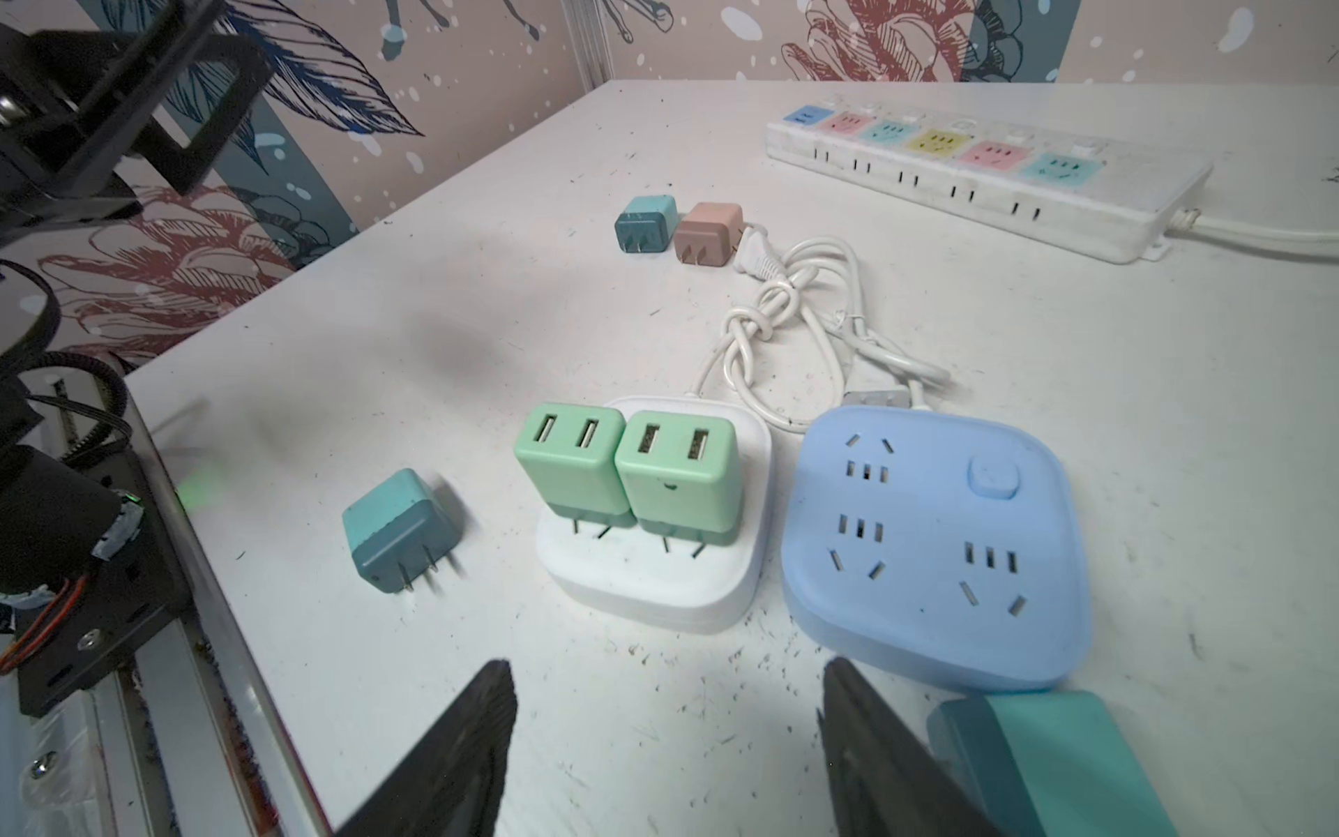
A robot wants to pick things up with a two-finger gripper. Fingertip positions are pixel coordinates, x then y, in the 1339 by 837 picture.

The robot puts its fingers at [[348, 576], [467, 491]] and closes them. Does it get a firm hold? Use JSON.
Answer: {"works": true}

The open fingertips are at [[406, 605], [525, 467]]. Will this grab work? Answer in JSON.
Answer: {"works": false, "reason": "slips"}

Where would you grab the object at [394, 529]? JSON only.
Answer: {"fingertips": [[352, 580], [463, 495]]}

